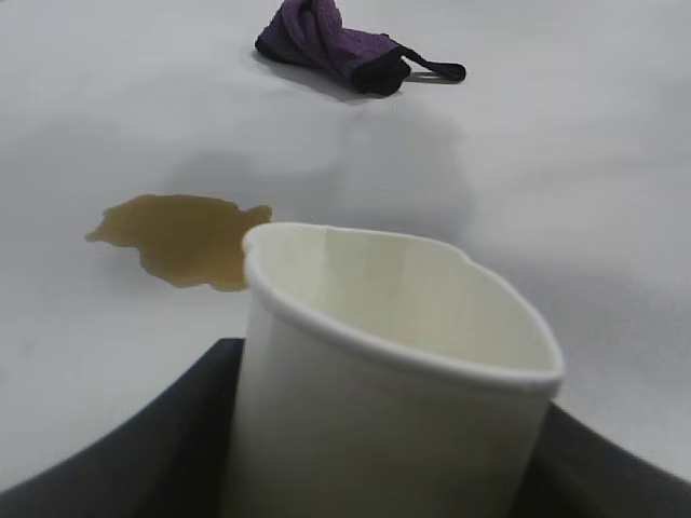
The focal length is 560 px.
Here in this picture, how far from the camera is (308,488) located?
0.262 ft

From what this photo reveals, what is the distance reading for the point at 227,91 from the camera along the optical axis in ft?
1.01

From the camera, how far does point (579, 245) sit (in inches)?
9.32

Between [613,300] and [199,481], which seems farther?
[613,300]

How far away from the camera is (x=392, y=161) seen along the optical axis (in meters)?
0.27

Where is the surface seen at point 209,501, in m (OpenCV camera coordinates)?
(-0.024, 0.043, 0.093)

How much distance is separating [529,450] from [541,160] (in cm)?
23.0

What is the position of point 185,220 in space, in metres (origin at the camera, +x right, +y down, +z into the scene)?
(-0.067, -0.009, 0.223)

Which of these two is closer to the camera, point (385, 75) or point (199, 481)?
point (199, 481)

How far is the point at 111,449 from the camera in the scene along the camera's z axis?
0.08 metres

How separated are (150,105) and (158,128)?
25 mm

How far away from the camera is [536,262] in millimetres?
226

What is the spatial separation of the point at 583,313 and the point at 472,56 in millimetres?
225

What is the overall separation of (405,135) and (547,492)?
0.776ft

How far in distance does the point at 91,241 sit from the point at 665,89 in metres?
0.35

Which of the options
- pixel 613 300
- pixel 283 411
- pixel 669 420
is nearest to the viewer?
pixel 283 411

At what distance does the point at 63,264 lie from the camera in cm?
20.2

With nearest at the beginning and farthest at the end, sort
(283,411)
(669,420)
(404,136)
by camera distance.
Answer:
(283,411), (669,420), (404,136)

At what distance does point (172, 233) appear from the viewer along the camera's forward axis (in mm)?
217

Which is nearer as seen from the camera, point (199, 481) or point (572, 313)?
point (199, 481)

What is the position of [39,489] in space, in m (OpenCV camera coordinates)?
(-0.037, 0.029, 0.066)

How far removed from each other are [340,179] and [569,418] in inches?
7.25

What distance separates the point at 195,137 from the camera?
0.888 ft
